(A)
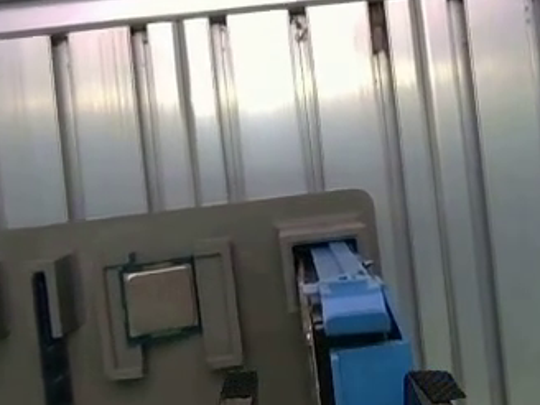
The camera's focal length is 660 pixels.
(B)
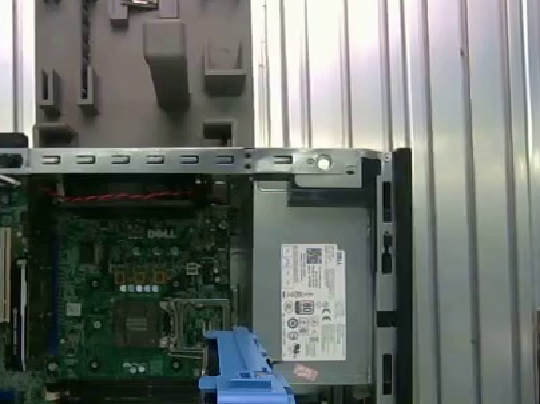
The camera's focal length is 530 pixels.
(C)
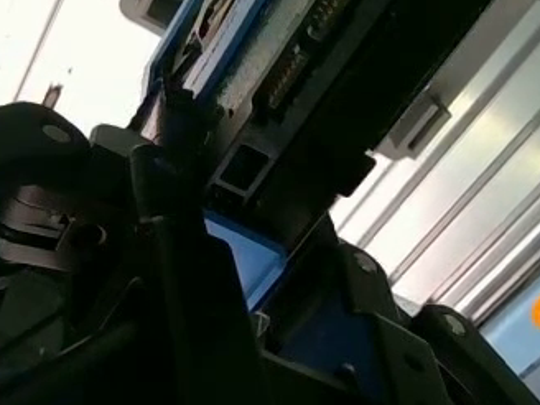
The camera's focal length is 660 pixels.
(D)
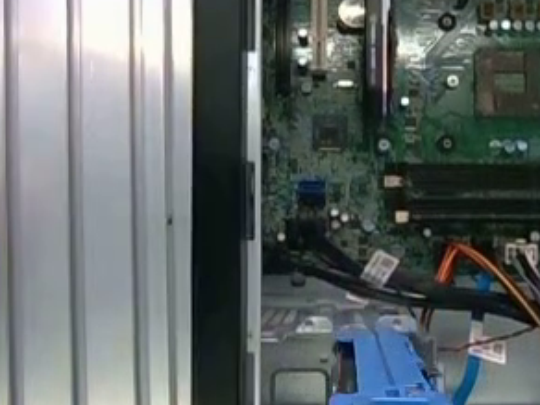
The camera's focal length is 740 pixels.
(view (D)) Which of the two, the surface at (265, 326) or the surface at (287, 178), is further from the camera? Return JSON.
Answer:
{"answer": "surface at (287, 178)"}
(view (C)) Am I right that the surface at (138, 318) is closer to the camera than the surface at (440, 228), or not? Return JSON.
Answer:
{"answer": true}
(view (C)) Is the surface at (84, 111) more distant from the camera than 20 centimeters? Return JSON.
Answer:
{"answer": true}
